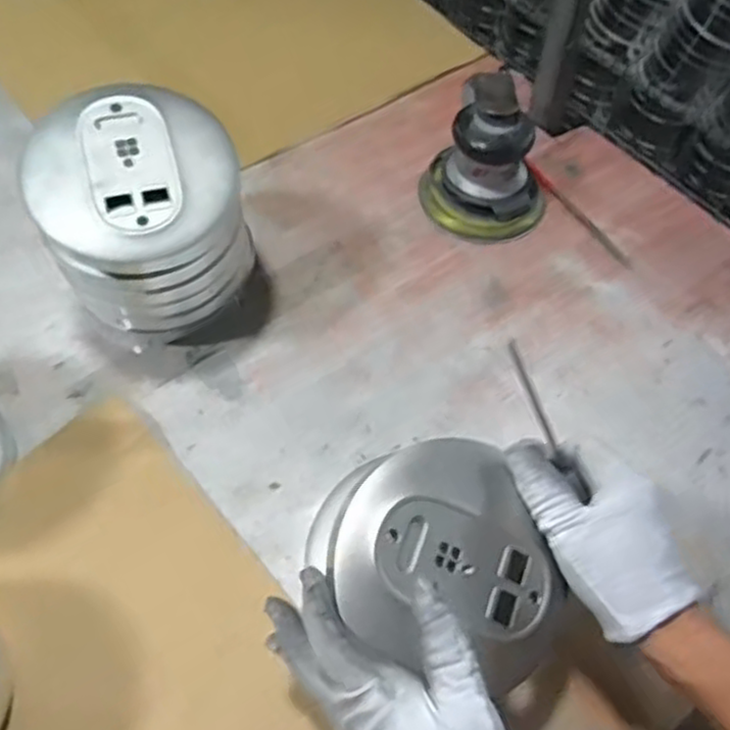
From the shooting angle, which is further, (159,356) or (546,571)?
(159,356)

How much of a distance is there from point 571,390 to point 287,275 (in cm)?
25.5

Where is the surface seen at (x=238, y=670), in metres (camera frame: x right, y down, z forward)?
(-0.077, 0.187, 0.458)

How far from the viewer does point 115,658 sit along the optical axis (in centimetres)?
46.5

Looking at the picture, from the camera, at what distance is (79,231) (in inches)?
19.19

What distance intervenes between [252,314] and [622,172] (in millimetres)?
387

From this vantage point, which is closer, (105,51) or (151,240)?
(151,240)

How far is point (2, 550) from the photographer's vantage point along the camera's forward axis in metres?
0.50

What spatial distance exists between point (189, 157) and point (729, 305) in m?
0.46

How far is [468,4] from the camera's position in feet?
4.67

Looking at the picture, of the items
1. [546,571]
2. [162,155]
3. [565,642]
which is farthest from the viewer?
[162,155]

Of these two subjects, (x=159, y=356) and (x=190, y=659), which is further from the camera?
(x=159, y=356)

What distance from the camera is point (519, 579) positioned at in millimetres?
391

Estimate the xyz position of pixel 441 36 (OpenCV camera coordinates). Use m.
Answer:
(0.087, -0.365, 0.848)

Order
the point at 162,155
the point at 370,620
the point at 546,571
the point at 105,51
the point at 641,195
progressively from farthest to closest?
the point at 105,51 → the point at 641,195 → the point at 162,155 → the point at 546,571 → the point at 370,620

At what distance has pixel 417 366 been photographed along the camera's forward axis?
598 mm

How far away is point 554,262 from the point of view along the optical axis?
0.65 metres

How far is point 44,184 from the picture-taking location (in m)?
0.50

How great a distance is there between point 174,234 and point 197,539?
201 mm

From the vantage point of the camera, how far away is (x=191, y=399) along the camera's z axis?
574mm

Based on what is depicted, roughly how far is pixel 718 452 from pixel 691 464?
24mm

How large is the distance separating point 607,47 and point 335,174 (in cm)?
75.0

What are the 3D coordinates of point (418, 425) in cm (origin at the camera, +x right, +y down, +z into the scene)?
(4.1, 4.6, 56.2)
